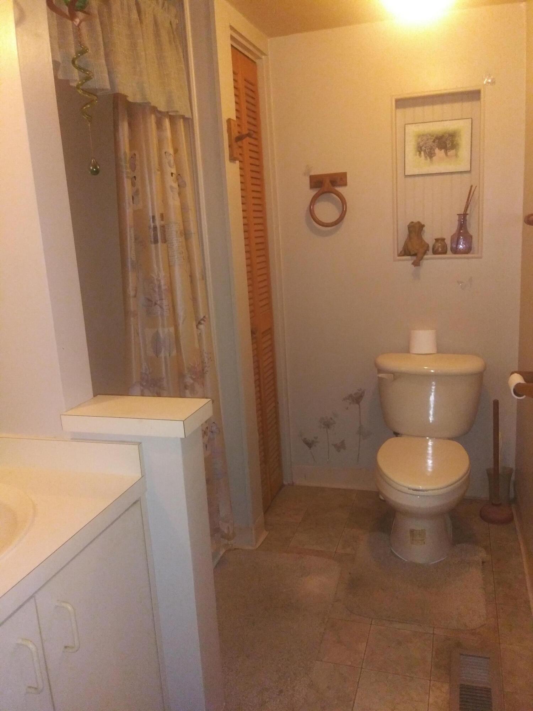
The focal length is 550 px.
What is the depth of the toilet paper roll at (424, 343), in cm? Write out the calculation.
Opposite edges: (409, 341), (436, 342)
Physical span: about 12.1 cm
Span in the image = sqrt((436 - 409)^2 + (342 - 341)^2) = 27 px
Distance from the camera = focal length * physical span / span in the image = 550 * 12.1 / 27 = 246.5 cm
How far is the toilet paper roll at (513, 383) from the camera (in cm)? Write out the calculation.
Opposite edges: (516, 372), (515, 398)
Physical span: about 8.1 cm
Span in the image = sqrt((516 - 515)^2 + (398 - 372)^2) = 26 px
Distance from the camera = focal length * physical span / span in the image = 550 * 8.1 / 26 = 171.3 cm
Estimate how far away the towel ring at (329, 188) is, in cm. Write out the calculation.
Opposite edges: (327, 173), (327, 227)
Physical span: about 25.2 cm
Span in the image = 227 - 173 = 54 px
Distance from the camera = focal length * physical span / span in the image = 550 * 25.2 / 54 = 256.7 cm
